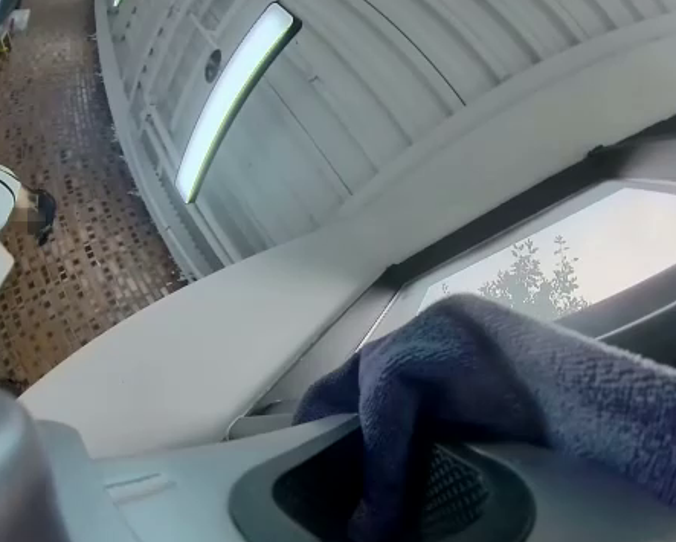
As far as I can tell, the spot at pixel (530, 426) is 47 millimeters from the camera.
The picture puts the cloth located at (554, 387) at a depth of 41 millimeters.
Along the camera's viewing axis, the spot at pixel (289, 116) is 1318 millimeters out.
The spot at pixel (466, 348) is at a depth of 67 millimeters.
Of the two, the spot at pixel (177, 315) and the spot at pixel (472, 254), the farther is the spot at pixel (472, 254).
